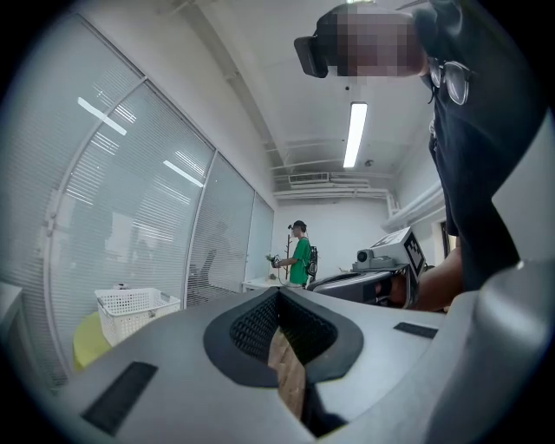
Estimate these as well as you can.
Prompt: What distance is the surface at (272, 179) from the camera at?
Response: Approximately 3.10 meters.

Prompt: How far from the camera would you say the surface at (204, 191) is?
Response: Approximately 1.24 meters.

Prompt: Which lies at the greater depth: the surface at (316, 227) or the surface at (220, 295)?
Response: The surface at (316, 227).

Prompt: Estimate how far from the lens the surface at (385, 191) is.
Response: Approximately 2.38 meters.

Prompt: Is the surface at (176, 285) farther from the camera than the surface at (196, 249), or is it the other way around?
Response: The surface at (196, 249).

